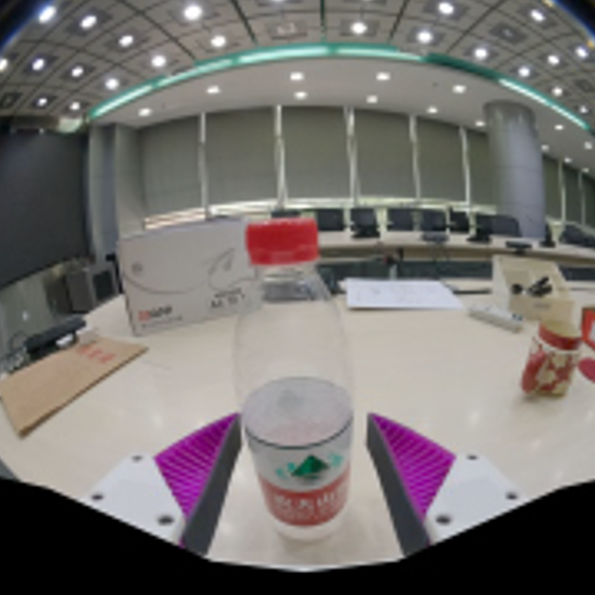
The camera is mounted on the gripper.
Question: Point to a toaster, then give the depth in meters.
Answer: I don't see a toaster.

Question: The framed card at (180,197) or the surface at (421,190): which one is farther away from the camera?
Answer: I don't see the framed card anywhere in the frame.

